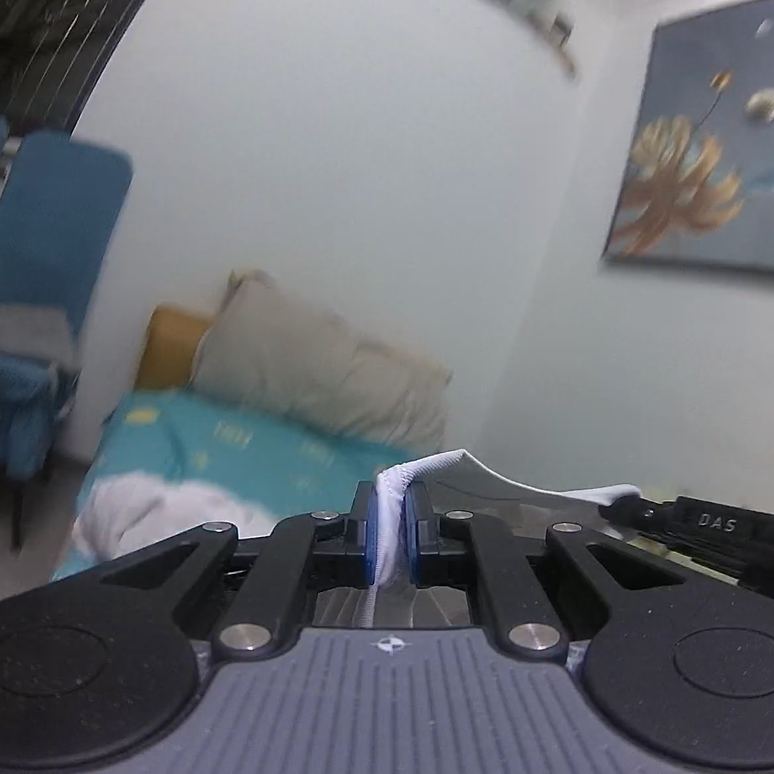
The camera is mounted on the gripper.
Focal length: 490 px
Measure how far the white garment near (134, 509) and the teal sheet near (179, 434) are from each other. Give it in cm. 44.9 cm
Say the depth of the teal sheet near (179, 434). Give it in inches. 34.1 in
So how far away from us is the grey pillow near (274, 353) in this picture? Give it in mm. 1173 mm
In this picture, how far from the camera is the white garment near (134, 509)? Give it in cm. 44.0 cm
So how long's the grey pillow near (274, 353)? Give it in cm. 65.6 cm
